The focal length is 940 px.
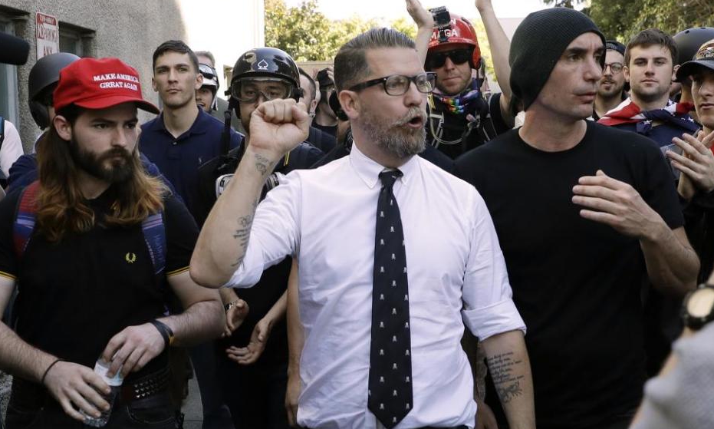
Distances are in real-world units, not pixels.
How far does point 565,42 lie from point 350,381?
1.57m

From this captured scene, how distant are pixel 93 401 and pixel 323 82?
6.23 m

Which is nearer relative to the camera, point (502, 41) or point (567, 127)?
point (567, 127)

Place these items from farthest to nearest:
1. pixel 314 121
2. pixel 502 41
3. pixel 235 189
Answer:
pixel 314 121 → pixel 502 41 → pixel 235 189

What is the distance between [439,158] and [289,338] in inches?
39.3

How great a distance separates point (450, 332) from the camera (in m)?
3.14

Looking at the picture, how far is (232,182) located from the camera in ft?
9.53

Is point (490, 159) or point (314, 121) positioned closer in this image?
point (490, 159)

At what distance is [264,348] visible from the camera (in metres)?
4.62

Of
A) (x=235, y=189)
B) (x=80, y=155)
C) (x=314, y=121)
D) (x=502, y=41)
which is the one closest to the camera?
(x=235, y=189)

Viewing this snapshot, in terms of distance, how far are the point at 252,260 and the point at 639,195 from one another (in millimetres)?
1332

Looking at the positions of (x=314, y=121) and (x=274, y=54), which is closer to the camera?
(x=274, y=54)

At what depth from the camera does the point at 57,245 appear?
134 inches

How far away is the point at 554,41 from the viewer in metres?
3.63

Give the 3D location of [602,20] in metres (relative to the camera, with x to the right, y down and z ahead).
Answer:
(8.09, -6.40, 30.99)

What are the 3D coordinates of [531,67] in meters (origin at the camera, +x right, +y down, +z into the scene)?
(0.68, -0.58, 3.69)

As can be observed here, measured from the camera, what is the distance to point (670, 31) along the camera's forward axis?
23.7m

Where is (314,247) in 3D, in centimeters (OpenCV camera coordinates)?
(-14, 11, 315)

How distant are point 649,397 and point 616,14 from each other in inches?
1238

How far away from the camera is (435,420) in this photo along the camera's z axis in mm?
3034

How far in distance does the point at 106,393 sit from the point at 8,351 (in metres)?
0.41

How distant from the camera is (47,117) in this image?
203 inches

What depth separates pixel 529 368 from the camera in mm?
3292
